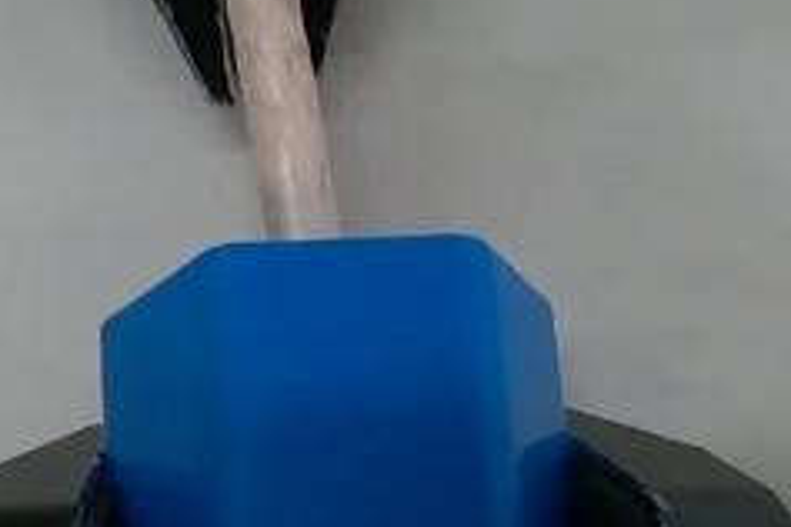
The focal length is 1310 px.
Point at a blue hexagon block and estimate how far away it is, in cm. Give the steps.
Pixel: (332, 408)
Edge pixels: (118, 498), (561, 478)
Span in the image = sqrt((561 - 118)**2 + (498 - 478)**2) = 443 px
True span ~ 2.8 cm
Distance from the camera = focal length * true span / span in the image = 1310 * 2.8 / 443 = 8.3 cm
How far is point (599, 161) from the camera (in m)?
0.104
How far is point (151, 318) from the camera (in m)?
0.086
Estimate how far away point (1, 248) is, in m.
0.106
